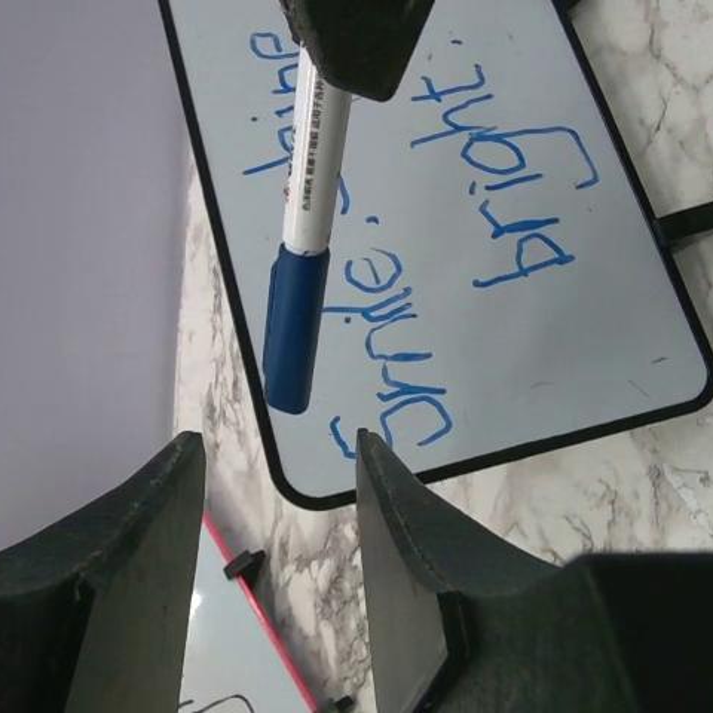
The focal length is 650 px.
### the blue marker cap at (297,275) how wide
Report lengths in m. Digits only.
0.011

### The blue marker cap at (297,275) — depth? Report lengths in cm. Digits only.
13.2

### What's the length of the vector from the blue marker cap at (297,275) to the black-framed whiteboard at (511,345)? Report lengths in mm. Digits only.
184

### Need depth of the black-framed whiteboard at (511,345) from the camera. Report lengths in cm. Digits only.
29.1

